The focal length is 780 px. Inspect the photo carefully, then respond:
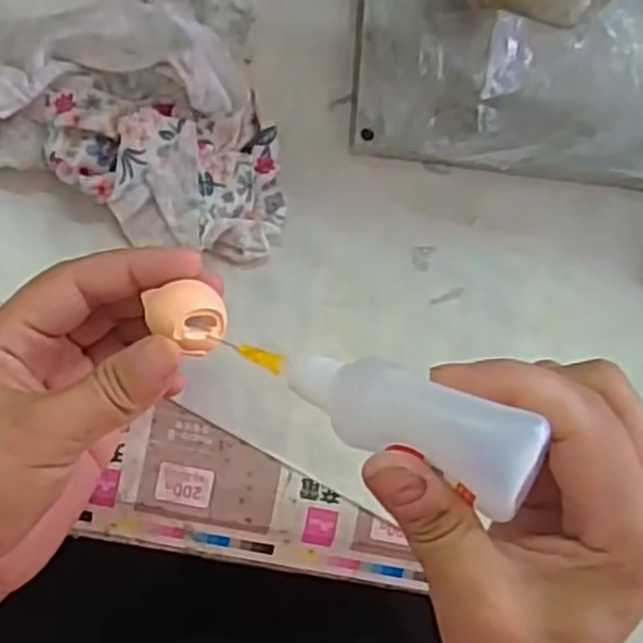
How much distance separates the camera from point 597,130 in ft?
1.173

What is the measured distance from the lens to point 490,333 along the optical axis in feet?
1.207

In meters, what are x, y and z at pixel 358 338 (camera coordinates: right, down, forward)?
(0.015, 0.009, 0.353)

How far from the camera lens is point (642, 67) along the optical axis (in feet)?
1.275

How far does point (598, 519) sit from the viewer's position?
0.226m

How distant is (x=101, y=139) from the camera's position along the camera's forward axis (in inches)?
12.49

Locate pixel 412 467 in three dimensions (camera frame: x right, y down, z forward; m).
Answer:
(0.025, 0.043, 0.224)

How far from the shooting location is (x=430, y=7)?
36.6 centimetres

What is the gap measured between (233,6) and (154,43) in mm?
54

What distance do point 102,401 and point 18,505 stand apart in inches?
1.74

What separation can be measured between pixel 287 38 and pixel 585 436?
0.762 ft

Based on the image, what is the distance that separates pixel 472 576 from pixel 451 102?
22.3 centimetres

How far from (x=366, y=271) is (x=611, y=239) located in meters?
0.120

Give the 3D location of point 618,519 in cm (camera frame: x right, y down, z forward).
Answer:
(8.1, 5.6, 22.4)

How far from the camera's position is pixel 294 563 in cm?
33.9

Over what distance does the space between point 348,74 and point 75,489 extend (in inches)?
8.64

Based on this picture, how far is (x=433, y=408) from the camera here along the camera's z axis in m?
0.227

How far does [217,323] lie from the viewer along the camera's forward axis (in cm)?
27.9
